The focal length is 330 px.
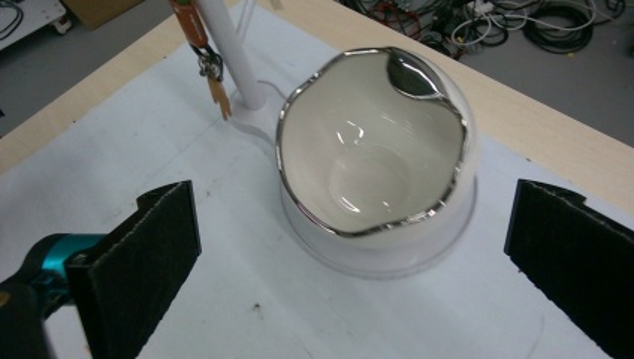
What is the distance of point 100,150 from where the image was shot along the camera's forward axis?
0.348 metres

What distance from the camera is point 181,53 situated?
15.77 inches

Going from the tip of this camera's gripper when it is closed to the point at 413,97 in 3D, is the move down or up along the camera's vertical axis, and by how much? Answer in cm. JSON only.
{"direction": "up", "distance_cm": 5.3}

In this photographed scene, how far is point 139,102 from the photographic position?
0.372 meters

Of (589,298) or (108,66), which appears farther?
(108,66)

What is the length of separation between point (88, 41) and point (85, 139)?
1414 mm

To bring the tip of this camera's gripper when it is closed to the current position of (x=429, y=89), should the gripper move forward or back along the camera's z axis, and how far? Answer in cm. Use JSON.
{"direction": "forward", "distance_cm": 7.2}

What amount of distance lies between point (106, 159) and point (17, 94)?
4.715 ft

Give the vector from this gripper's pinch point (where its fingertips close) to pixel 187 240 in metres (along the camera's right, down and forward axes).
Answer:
(-0.043, 0.010, -0.025)

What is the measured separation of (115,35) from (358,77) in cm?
158.9

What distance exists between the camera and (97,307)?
56 mm

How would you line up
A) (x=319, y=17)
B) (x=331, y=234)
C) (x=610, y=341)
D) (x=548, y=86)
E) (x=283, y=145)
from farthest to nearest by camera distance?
(x=548, y=86)
(x=319, y=17)
(x=283, y=145)
(x=331, y=234)
(x=610, y=341)

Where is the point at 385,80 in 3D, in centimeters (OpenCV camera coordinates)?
(4.8, -6.9, 22.8)

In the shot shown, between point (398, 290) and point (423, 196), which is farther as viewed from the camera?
point (398, 290)

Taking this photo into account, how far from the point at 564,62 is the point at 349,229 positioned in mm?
1276

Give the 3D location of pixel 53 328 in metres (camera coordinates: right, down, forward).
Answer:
(-0.220, 0.125, 0.270)

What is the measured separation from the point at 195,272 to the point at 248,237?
0.176 feet

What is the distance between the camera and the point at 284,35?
0.389 m

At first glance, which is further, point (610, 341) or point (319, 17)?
point (319, 17)

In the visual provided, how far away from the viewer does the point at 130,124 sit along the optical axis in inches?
14.11

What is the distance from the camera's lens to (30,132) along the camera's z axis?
395mm

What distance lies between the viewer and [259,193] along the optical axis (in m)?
0.300

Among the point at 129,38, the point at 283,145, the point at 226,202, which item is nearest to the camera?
the point at 283,145

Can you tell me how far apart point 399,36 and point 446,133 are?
0.786ft

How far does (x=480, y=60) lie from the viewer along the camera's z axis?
3.804 ft

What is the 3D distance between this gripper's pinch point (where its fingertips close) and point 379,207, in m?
0.161

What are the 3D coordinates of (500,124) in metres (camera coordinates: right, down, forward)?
(0.176, -0.052, 0.310)
